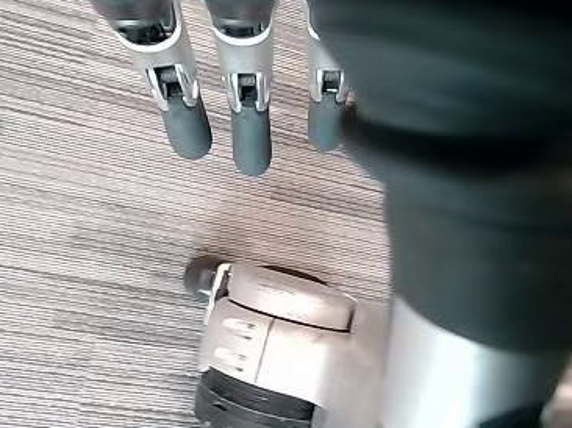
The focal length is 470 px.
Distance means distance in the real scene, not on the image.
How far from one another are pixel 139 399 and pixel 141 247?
0.565 feet

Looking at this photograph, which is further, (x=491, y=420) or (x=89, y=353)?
(x=89, y=353)

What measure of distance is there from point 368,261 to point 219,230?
0.192m

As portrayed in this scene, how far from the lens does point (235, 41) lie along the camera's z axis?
136 mm

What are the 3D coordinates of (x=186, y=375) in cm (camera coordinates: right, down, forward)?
(-11.6, 18.8, 54.4)

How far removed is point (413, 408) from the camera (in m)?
0.071

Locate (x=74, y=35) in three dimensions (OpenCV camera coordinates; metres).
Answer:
(-0.245, -0.207, 0.552)

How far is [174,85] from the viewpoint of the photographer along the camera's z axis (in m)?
0.153

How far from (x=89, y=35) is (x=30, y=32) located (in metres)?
0.064

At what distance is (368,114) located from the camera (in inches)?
2.46

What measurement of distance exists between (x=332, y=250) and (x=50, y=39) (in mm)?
412

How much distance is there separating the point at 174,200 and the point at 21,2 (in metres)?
0.282

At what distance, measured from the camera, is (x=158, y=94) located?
0.511ft

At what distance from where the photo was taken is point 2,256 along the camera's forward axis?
51.6cm

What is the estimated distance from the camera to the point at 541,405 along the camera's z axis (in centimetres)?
6.2

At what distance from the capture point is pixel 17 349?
1.679 feet

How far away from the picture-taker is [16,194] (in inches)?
20.64

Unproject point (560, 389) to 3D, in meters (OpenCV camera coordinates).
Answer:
(0.040, 0.026, 0.068)

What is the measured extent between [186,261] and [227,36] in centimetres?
44.7

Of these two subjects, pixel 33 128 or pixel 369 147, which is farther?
pixel 33 128

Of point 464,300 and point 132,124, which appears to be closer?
point 464,300
